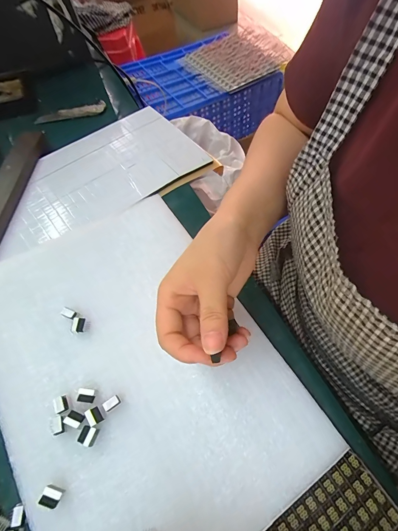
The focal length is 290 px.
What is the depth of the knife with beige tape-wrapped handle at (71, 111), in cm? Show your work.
Opposite edges: (34, 122), (106, 106)
True size: about 11.1 cm
Size in the image = sqrt((106 - 34)^2 + (122 - 106)^2) = 74 px
Depth = focal length * true size / size in the image = 290 * 11.1 / 74 = 43.5 cm
